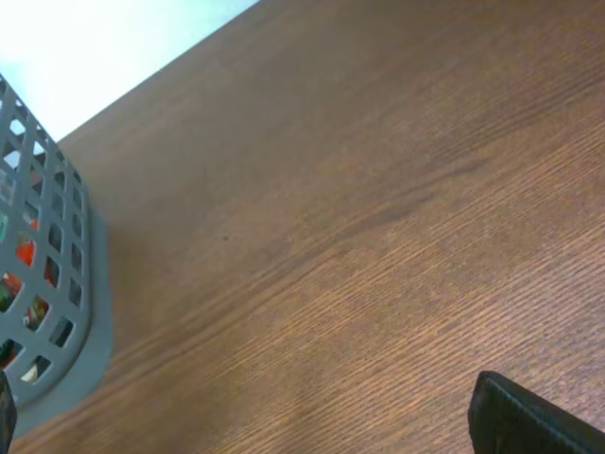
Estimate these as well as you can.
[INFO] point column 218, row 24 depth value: 570 millimetres
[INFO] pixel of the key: no key in this image
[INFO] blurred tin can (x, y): not visible
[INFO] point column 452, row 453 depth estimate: 193 millimetres
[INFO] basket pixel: column 68, row 301
